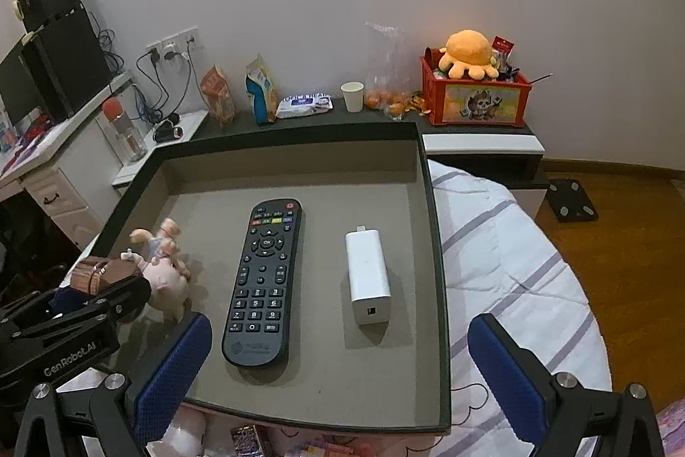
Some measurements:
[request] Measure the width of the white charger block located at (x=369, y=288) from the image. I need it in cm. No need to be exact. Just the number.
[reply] 2
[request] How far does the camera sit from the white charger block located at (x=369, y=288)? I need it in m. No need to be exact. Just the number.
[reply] 0.17
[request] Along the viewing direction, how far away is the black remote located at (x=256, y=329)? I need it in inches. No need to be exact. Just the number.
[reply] 7
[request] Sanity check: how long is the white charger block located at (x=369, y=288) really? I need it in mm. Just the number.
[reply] 64
